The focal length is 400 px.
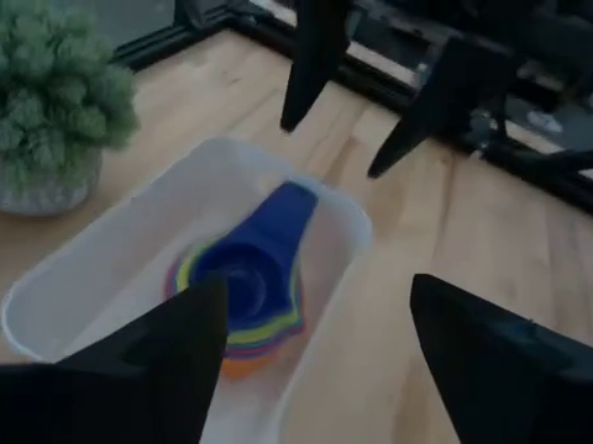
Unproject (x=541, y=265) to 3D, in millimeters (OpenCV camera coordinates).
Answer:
(275, 49, 448)

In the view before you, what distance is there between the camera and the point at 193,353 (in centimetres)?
7.6

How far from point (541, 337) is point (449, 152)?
0.523m

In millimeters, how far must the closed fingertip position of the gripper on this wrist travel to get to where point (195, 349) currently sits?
44

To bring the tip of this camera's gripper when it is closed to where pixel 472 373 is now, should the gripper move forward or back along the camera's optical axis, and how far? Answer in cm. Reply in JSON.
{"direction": "back", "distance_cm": 3.1}

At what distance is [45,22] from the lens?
22.2 centimetres

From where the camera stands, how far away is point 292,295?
22.1 cm

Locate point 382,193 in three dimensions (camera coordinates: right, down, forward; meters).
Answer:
(0.095, -0.032, 0.443)

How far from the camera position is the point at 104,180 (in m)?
0.326

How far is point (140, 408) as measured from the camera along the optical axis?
0.179 ft

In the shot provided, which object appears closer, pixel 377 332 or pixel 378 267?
pixel 377 332

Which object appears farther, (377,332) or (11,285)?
(377,332)

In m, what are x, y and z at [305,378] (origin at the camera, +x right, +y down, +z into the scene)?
(0.006, 0.104, 0.266)

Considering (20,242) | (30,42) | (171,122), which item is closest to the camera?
(30,42)

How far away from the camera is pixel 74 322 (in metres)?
0.228

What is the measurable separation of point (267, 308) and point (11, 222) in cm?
20.1

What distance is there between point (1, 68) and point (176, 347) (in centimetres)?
21.4

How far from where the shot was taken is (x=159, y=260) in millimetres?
287

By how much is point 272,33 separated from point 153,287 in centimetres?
46.4

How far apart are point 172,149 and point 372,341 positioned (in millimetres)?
250

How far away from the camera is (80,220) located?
29.6cm

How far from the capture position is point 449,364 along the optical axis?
0.288ft

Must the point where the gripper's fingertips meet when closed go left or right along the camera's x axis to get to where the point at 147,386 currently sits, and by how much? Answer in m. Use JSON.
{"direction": "left", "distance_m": 0.030}

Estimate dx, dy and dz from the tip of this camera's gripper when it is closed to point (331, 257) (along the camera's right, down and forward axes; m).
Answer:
(0.022, 0.011, 0.242)

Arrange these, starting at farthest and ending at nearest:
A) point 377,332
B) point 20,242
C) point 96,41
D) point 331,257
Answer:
1. point 331,257
2. point 377,332
3. point 20,242
4. point 96,41

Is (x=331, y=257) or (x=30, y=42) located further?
(x=331, y=257)

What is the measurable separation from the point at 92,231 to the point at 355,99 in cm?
44.7
